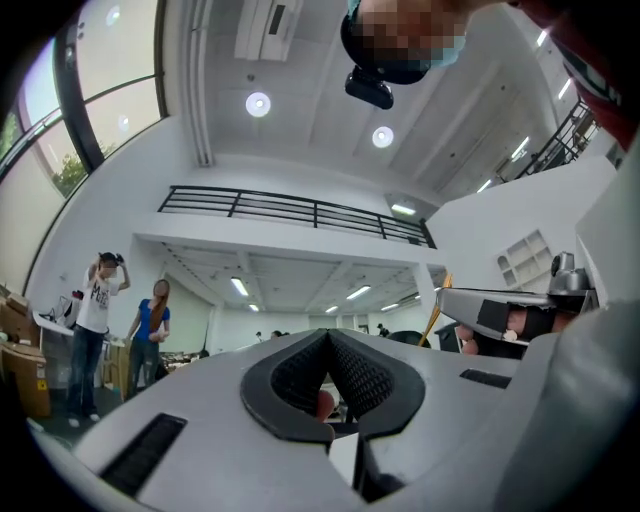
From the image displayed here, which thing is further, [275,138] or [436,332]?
[275,138]

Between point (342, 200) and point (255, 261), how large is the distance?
2324 mm

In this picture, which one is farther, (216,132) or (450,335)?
(216,132)

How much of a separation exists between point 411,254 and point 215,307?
269.22 inches

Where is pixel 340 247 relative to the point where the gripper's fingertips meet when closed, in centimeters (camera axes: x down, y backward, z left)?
(-16.6, -222.2, -24.9)

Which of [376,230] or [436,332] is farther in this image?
[376,230]

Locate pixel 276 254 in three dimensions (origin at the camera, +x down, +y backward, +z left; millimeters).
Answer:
(-4, -2218, 716)

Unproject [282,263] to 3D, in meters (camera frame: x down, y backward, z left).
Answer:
(0.171, -2.872, 0.806)

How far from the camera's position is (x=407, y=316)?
6.368 metres

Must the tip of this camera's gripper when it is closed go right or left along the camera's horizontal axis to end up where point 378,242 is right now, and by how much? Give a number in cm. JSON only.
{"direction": "right", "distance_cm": 96.9}

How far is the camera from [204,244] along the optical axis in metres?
1.861

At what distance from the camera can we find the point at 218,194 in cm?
244.5

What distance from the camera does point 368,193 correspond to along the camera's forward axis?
3.892m

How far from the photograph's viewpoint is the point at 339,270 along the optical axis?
9.955 ft

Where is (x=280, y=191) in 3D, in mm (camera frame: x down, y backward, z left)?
(-1339, -2988, 918)

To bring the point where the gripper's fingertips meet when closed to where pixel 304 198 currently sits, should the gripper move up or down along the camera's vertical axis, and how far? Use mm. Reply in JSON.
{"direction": "up", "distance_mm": 1160}

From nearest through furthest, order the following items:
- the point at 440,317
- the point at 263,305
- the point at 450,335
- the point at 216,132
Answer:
the point at 450,335
the point at 440,317
the point at 216,132
the point at 263,305

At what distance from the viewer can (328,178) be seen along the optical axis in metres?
3.688

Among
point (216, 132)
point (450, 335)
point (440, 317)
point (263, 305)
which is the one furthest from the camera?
point (263, 305)

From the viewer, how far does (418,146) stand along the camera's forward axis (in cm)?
391.3

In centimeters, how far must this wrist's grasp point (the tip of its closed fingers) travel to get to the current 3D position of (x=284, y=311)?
690.6

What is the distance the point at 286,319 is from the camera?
243.71 inches

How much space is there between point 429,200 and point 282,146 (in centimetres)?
504.9

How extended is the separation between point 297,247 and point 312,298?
10.284ft

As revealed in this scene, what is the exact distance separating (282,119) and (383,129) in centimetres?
258.5

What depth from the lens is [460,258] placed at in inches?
100.22

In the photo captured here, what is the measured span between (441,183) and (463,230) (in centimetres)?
395.8
